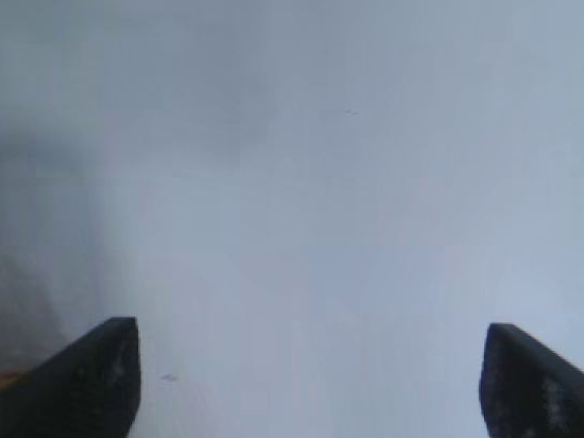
Point (146, 151) or point (55, 393): which one is farther away from the camera? Use a full sentence.
Seen from the camera, of point (146, 151) and point (55, 393) the further one is point (146, 151).
how far away is point (522, 253) from the camera in this shot
(Unit: meters) Use a full sentence.
The picture puts point (522, 253) at a depth of 0.269 metres.
How far apart, point to point, are point (146, 151) and point (353, 88)? (Unit: meters) Use a full sentence.
Going straight from point (146, 151) to point (353, 88) covers 0.104 metres.
Estimate how far from the lens point (54, 250) is. (Unit: meters) Use a full sentence.
The camera is separated from point (54, 250) by 0.272 metres.
how far away is point (353, 88) from the camera in this shot
(Unit: meters) Use a full sentence.
The distance between the lens and point (353, 88) is 0.257 metres.
So how far away from us is point (361, 325) in this picture? (Unit: meters) Use a full sentence.
The camera sees point (361, 325) at a depth of 0.274 metres.
i need the depth for point (264, 230)
(Unit: meters) Use a full sentence.
Point (264, 230) lies at roughly 0.268 metres from the camera.
Now find how far point (264, 230) is from point (522, 253). (Unit: meters) Use a full sentence.
Point (522, 253) and point (264, 230) sit about 0.130 metres from each other.
